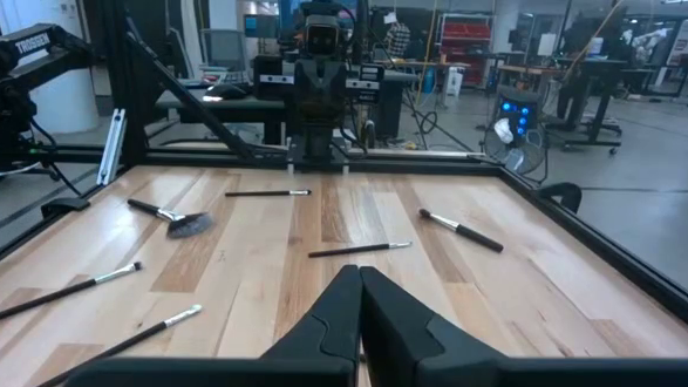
The gripper-frame move from the fingertips to the brush handle at (161,326) is 15.6 cm to the left, 16.0 cm down and 18.9 cm forward.
Depth aside, aligning with the silver ferrule at (195,310) needs a move of 13.4 cm to the left and 16.0 cm down.
